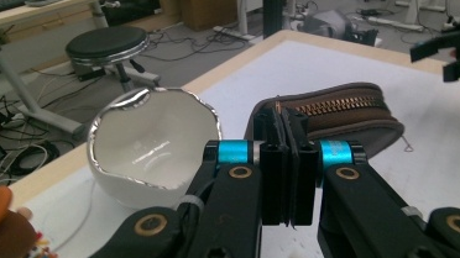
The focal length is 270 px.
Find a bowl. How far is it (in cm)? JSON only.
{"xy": [155, 143], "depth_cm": 33.1}
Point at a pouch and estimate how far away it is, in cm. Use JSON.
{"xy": [338, 120], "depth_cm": 16.0}
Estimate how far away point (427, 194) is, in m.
0.315
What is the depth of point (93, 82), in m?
1.898
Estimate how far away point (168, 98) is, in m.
0.310
